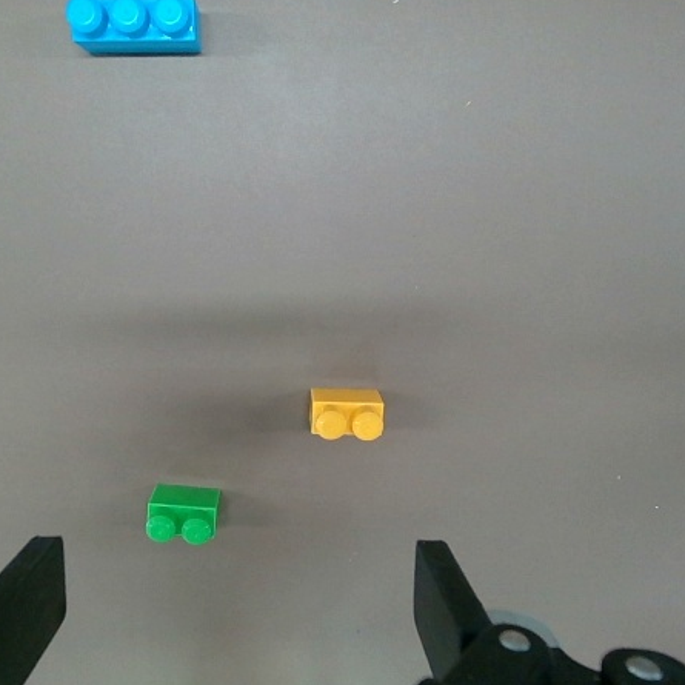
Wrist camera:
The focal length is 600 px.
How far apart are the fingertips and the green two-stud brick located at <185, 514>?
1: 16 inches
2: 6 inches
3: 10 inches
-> 1
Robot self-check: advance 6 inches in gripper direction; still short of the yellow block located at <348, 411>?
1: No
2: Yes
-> 2
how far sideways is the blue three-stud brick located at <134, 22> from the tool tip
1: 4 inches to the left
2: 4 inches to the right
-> 1
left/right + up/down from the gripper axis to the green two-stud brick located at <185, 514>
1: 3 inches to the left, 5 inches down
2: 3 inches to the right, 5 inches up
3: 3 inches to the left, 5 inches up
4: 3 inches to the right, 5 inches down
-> 1
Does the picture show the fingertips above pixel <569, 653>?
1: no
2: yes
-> 2
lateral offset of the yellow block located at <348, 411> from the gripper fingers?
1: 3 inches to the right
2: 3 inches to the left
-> 1
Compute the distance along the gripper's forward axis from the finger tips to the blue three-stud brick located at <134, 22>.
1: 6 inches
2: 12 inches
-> 2
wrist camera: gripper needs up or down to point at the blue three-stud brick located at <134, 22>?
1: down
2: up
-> 2
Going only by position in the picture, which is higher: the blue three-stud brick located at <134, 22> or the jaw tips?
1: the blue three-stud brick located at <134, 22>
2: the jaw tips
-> 1
